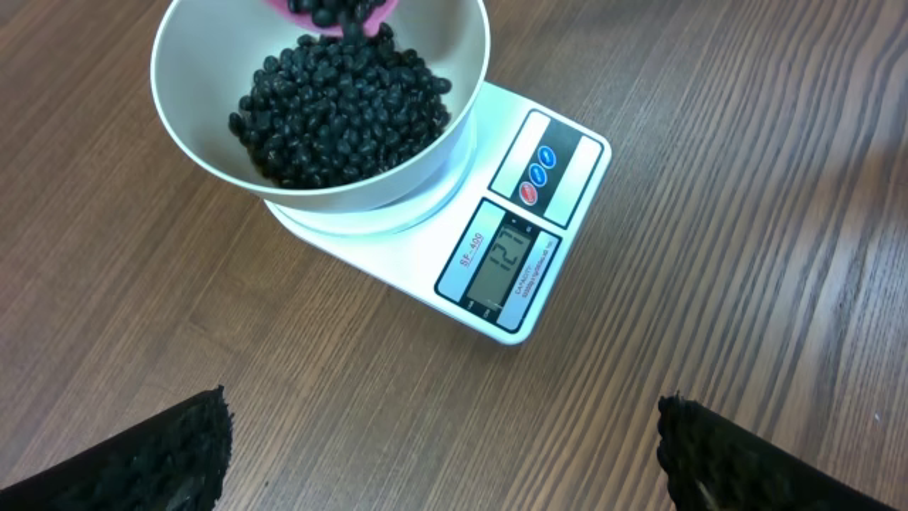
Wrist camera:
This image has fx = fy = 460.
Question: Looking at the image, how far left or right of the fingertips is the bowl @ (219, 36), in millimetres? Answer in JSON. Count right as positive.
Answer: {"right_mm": -133}

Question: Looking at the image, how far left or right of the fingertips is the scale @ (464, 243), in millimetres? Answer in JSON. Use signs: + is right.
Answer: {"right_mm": 6}

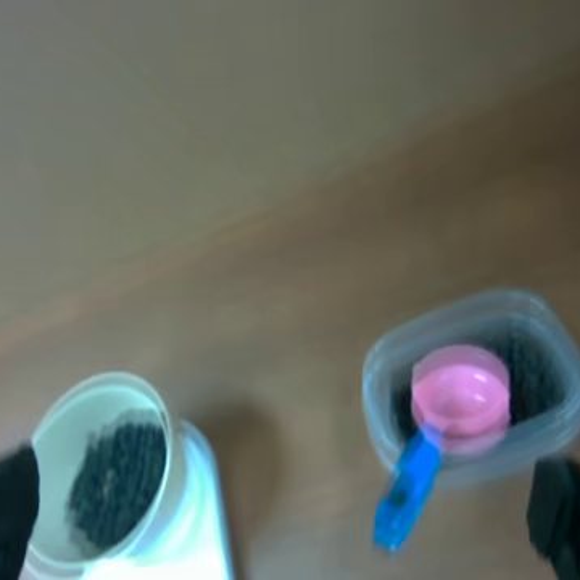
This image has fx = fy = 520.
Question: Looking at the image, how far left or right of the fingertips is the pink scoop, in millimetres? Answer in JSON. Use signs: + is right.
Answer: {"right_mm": 137}

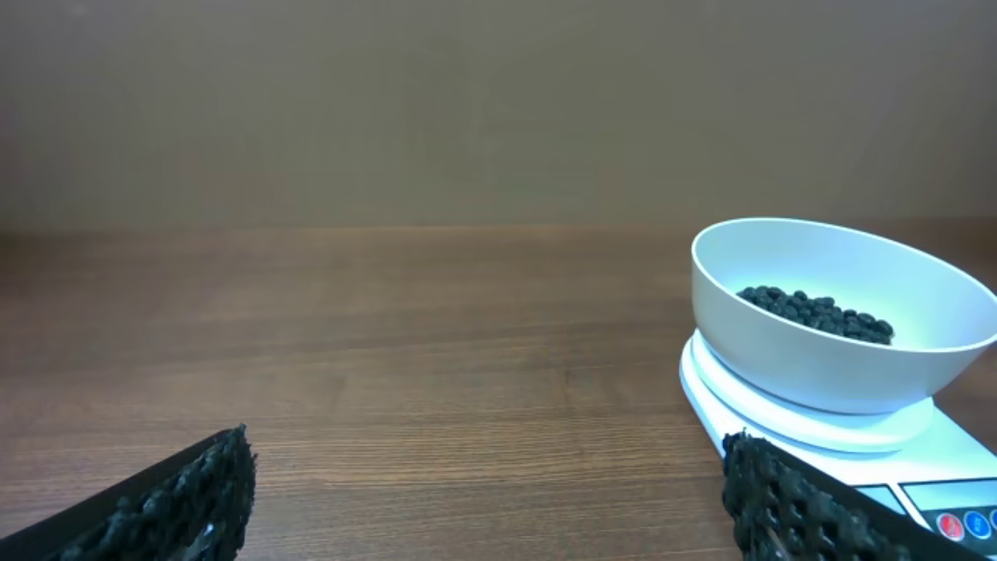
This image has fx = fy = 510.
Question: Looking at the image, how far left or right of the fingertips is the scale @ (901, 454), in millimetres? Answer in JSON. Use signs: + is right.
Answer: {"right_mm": 231}

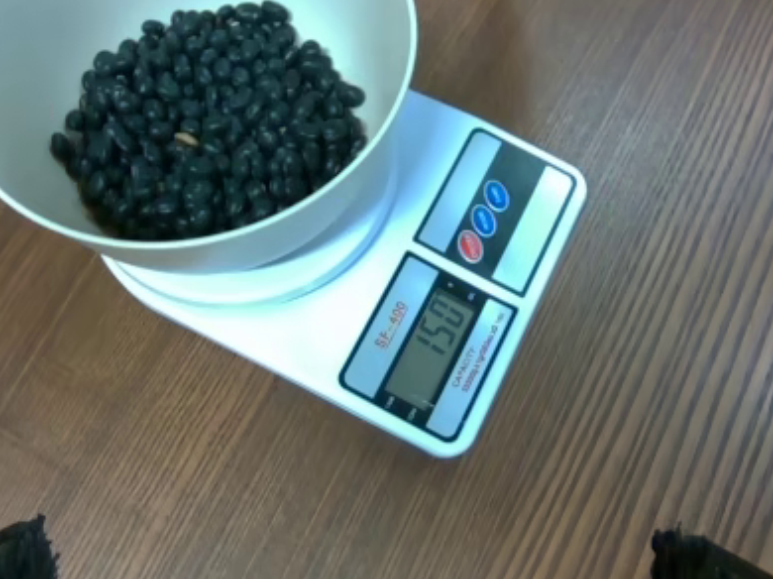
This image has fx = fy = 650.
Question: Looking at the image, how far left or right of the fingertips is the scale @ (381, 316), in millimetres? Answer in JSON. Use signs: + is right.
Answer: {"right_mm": 6}

